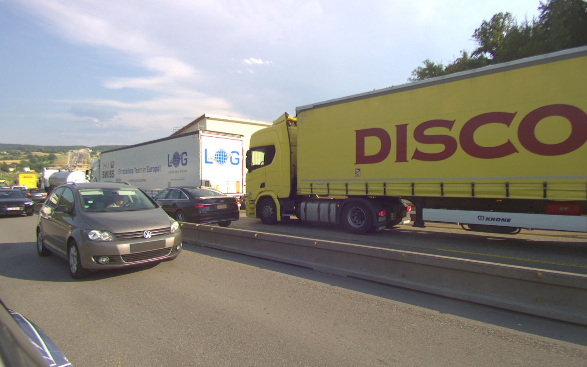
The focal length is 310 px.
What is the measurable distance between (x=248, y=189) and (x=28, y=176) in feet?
224

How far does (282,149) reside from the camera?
36.4 feet

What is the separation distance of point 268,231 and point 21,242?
6.96 m

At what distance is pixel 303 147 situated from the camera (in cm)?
1039

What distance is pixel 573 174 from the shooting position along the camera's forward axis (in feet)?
20.3

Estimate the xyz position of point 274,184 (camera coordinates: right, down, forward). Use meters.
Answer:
(-0.70, 0.04, 11.31)

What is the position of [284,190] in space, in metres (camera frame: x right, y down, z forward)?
(-0.34, 0.25, 11.01)

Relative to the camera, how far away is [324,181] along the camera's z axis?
32.3 ft

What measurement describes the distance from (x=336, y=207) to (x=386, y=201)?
1815mm

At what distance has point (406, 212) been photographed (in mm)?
10057

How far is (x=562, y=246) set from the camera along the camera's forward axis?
7060 mm

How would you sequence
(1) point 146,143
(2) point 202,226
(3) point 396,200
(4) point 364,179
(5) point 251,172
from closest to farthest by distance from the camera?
(2) point 202,226, (4) point 364,179, (3) point 396,200, (5) point 251,172, (1) point 146,143

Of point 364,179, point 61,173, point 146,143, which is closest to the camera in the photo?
point 364,179

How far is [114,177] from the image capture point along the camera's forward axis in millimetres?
21105

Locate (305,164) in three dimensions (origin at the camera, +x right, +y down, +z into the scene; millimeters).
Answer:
(378, -607, 10361)

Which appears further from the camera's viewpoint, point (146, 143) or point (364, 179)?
point (146, 143)

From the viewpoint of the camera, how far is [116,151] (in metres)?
21.1

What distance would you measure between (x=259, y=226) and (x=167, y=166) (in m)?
7.52

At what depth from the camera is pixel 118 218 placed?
18.6 feet

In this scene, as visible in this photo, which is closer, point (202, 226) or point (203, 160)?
point (202, 226)

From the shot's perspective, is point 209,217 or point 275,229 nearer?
point 209,217

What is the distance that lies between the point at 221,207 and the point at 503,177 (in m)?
7.32

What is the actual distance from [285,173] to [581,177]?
757 cm
